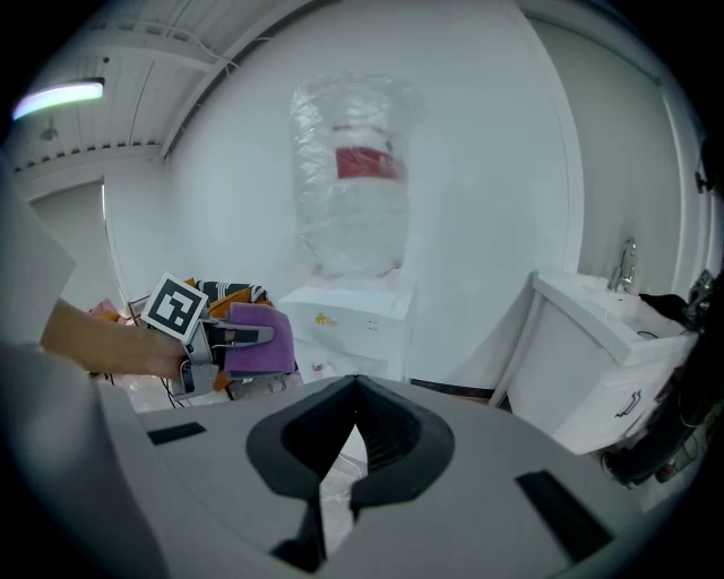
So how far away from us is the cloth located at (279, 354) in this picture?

26.8 centimetres.

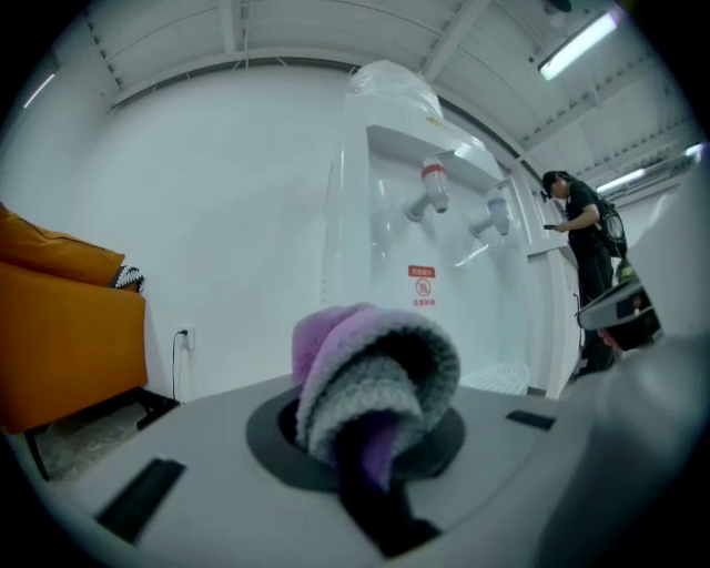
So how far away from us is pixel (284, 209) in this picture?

63.9 centimetres.

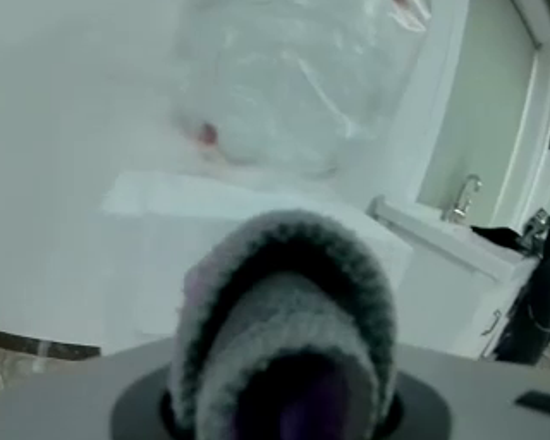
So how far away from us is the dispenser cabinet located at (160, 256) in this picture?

16.4 centimetres.

